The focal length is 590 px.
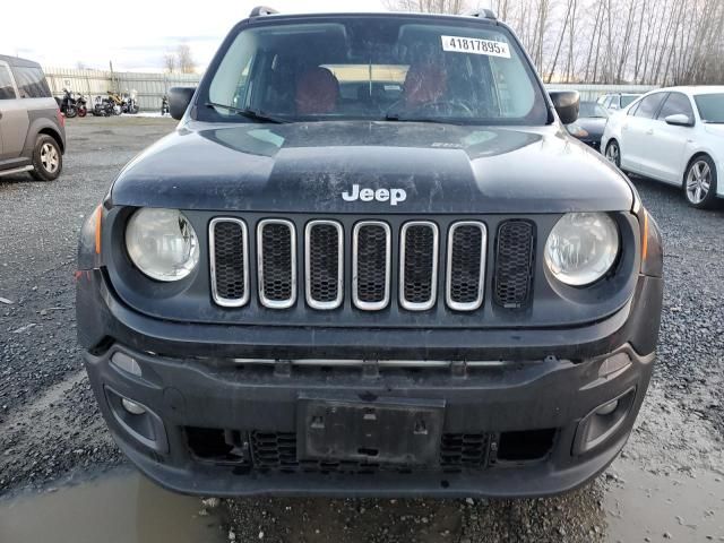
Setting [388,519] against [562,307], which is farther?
[388,519]

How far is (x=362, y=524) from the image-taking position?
2.20 m

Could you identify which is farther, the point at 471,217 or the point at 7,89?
the point at 7,89

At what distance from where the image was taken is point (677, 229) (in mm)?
6641

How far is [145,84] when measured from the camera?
39000 millimetres

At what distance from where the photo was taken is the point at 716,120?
757 centimetres

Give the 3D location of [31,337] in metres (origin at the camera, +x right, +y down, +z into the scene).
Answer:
(-2.06, 0.41, 3.65)

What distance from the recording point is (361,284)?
5.55 ft

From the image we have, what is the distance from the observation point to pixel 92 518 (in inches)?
87.4

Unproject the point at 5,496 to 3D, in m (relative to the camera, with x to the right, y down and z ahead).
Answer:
(-1.42, 0.89, 2.32)

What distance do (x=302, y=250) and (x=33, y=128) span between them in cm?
940

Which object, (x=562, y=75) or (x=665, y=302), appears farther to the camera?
(x=562, y=75)

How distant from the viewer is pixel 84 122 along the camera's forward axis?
86.6 ft

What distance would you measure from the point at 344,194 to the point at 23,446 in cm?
202

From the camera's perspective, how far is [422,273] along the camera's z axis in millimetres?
1681

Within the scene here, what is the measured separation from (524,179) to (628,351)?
1.99 ft

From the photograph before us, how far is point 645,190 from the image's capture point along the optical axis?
9406mm

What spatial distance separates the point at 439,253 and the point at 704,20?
40.0m

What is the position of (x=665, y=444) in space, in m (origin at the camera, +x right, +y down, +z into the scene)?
(1.39, 0.79, 2.68)

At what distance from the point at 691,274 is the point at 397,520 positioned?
3962 millimetres

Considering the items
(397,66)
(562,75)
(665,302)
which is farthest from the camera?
(562,75)

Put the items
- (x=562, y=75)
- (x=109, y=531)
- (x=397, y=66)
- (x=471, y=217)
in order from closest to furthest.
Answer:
(x=471, y=217), (x=109, y=531), (x=397, y=66), (x=562, y=75)

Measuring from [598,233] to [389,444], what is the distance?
0.90 metres
